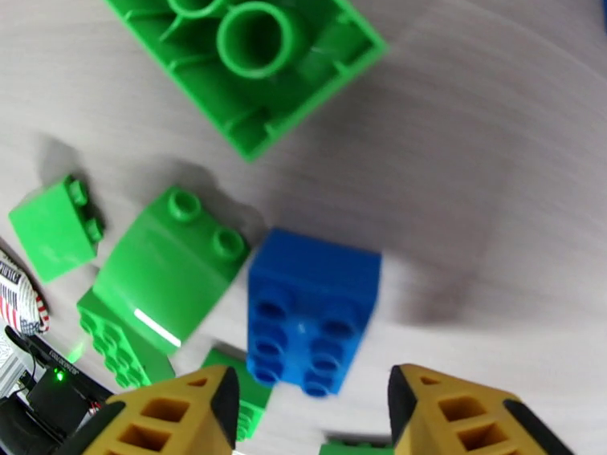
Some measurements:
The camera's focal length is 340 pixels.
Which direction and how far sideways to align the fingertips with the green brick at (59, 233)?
The left/right displacement of the green brick at (59, 233) relative to the tool tip is 9.6 centimetres left.
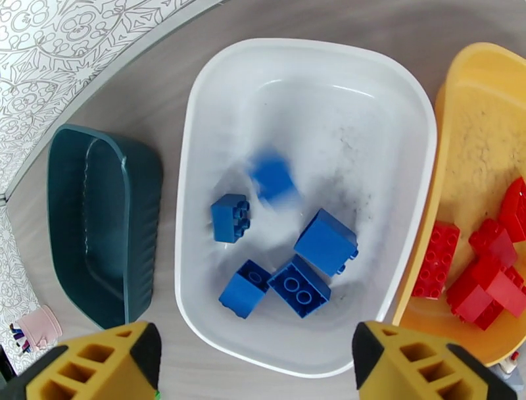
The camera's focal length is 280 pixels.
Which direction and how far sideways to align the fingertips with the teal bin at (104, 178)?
The left/right displacement of the teal bin at (104, 178) relative to the tool tip is 19.5 centimetres left.
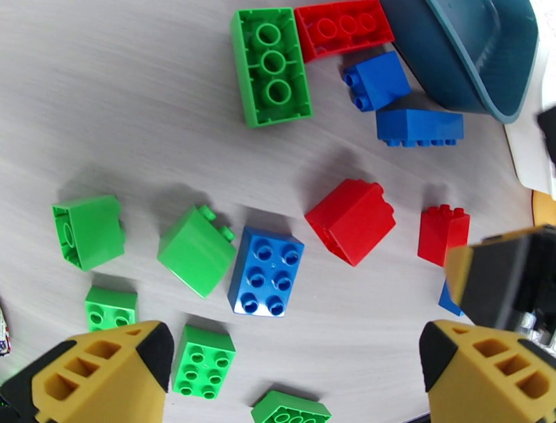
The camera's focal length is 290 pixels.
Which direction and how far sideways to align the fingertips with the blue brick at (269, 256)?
The left/right displacement of the blue brick at (269, 256) relative to the tool tip is 1.1 centimetres left.
